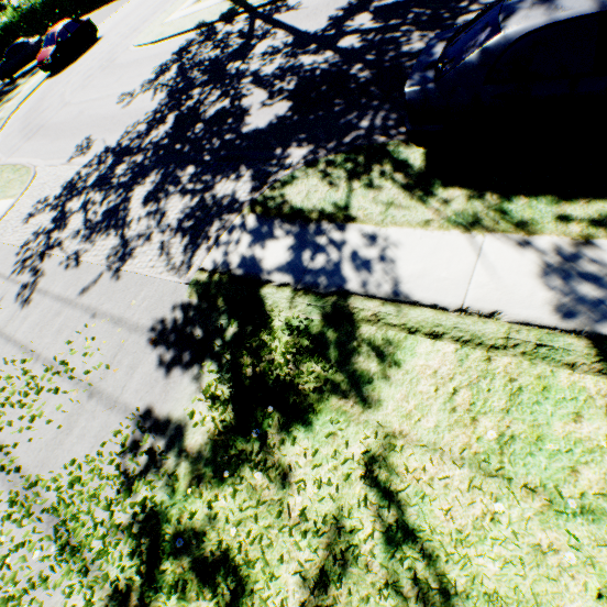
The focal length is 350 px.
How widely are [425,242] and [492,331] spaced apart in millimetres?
1498

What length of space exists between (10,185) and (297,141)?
12371mm

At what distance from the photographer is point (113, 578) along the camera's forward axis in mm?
3855

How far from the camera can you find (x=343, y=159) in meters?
6.18

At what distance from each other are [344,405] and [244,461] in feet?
4.25

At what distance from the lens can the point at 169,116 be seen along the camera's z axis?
36.9 feet

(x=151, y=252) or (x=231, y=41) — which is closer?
(x=151, y=252)

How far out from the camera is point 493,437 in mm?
3037

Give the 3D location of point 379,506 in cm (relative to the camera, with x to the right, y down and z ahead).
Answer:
(70, 184, 313)

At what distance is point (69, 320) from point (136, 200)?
10.7 feet

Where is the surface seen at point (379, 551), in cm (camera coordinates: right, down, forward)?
(67, 215, 299)

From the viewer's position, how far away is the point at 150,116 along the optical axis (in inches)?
472

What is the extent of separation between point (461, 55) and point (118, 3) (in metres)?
42.9

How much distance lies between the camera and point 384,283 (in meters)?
4.40

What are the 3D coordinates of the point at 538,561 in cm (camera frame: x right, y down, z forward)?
(178, 195, 254)

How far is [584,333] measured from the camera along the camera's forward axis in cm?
315

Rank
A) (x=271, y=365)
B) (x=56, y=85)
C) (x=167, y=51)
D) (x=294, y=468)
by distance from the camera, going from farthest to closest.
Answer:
(x=56, y=85) → (x=167, y=51) → (x=271, y=365) → (x=294, y=468)

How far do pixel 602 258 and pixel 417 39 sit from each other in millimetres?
6877

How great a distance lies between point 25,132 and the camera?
18148 mm

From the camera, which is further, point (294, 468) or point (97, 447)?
point (97, 447)

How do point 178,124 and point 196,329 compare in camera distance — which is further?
point 178,124

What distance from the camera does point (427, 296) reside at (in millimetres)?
4044

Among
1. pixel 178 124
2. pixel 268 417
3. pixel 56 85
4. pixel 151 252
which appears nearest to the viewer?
pixel 268 417
